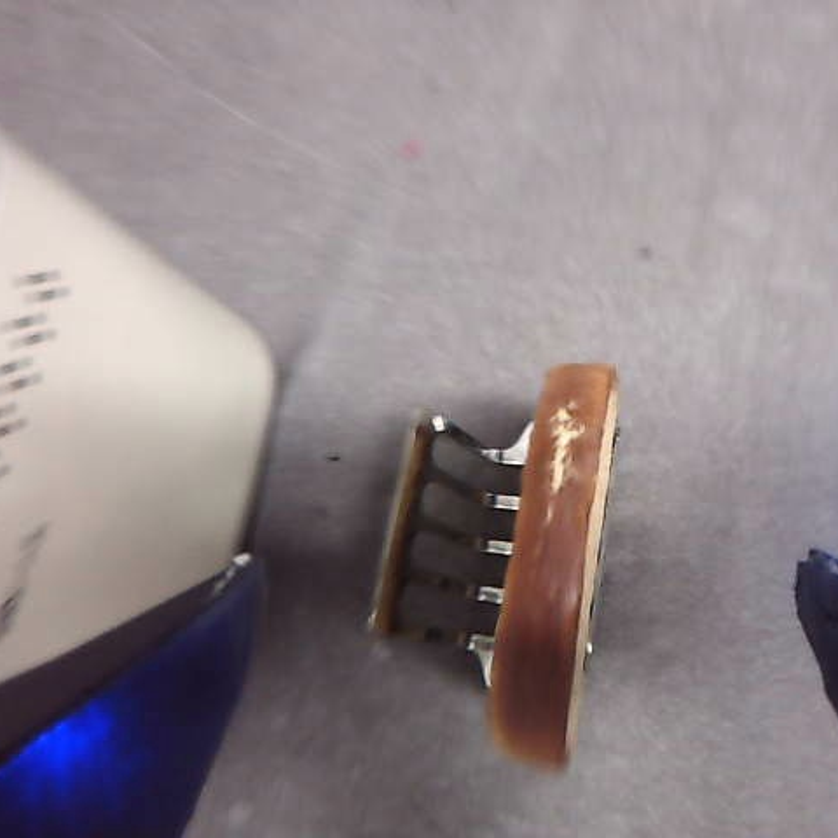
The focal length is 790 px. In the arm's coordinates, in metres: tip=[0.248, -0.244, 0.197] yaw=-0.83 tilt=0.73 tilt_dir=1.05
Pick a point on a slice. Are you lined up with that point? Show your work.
Slice: pixel (556, 561)
Going straight down, the gripper lands at: (665, 642)
Error right in the image ≈ -0.009 m
Error up in the image ≈ 0.011 m
Image right, in the arm's axes = (cos(yaw), sin(yaw)) = (cos(-0.83), sin(-0.83)) = (0.675, -0.738)
Image up, in the arm's axes = (-sin(yaw), cos(yaw)) = (0.738, 0.675)
Move = error right * image right + error up * image up = -0.009 * (0.675, -0.738) + 0.011 * (0.738, 0.675) = (0.002, 0.014) m
Goal = tip + move = (0.248, -0.244) + (0.002, 0.014) = (0.250, -0.230) m
Distance to move = sqrt(0.002^2 + 0.014^2) = 0.014 m
Lined up (within 0.02 m)? 0.014 < 0.02, so yes
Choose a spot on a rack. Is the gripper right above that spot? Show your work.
Rack: pixel (437, 542)
Going straight down, the gripper lands at: (665, 642)
Error right in the image ≈ -0.093 m
Error up in the image ≈ 0.043 m
Image right, in the arm's axes = (cos(yaw), sin(yaw)) = (cos(-0.83), sin(-0.83)) = (0.675, -0.738)
Image up, in the arm's axes = (-sin(yaw), cos(yaw)) = (0.738, 0.675)
Move = error right * image right + error up * image up = -0.093 * (0.675, -0.738) + 0.043 * (0.738, 0.675) = (-0.031, 0.098) m
Goal = tip + move = (0.248, -0.244) + (-0.031, 0.098) = (0.217, -0.146) m
Distance to move = sqrt((-0.031)^2 + 0.098^2) = 0.103 m
Lined up (within 0.02 m)? 0.103 >= 0.02, so no
